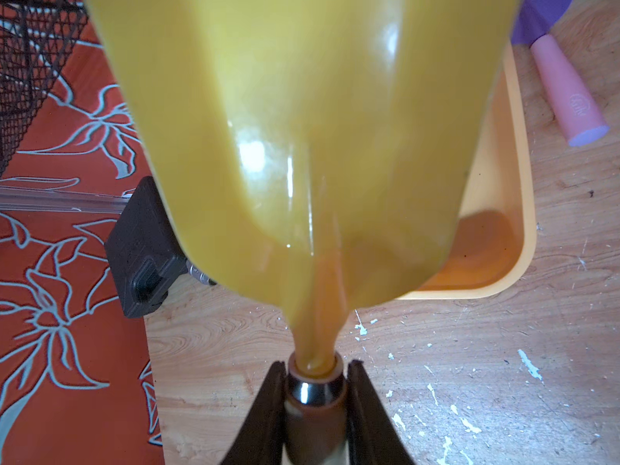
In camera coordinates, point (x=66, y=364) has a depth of 56 cm.
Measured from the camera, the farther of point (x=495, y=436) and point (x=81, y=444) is point (x=81, y=444).
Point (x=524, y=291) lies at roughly 26 cm from the camera.
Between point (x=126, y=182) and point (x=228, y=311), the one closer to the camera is point (x=228, y=311).
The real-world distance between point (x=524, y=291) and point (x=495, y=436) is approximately 15 cm.
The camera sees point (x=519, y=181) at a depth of 20 cm.
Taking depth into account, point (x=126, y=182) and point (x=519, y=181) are 75 cm apart.
